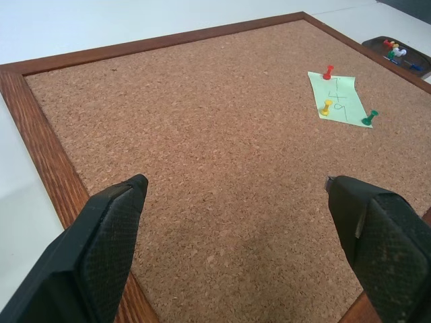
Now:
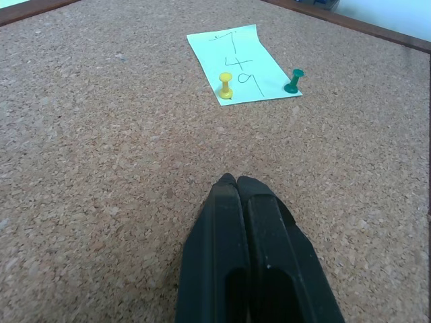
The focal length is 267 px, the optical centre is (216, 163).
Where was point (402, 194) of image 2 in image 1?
[414, 197]
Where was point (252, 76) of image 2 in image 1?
[343, 107]
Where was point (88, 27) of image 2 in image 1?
[249, 50]
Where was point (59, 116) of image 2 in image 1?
[233, 97]
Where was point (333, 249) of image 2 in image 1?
hidden
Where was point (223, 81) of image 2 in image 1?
[326, 104]
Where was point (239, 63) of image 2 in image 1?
[337, 97]
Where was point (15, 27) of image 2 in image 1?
[211, 41]
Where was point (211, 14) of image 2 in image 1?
[327, 59]
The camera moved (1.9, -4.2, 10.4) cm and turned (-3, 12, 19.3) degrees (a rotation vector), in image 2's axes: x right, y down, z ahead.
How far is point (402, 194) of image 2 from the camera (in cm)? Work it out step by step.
Match in image 1: (414, 197)
Lens distortion: small
Without the rotation = (414, 197) rotated by (3, -12, -19.3) degrees = (337, 129)
Parallax in x = 337 − 402 = -65 px
Pixels from centre = 337 − 216 = 121 px
Depth = (focal length × move right − pixels from centre × move ahead) / parallax = (267 × 1.9 − 121 × 10.4) / (-65) = (507.3 − 1258.4) / (-65) = -751.1 / (-65) = 11.6 cm
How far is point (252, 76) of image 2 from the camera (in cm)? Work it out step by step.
Match in image 1: (343, 107)
Lens distortion: small
Without the rotation = (343, 107) rotated by (3, -12, -19.3) degrees = (256, 68)
Parallax in y = 68 − 76 = -8 px, too small to triangulate
Estimated depth ≈ 16.4 cm
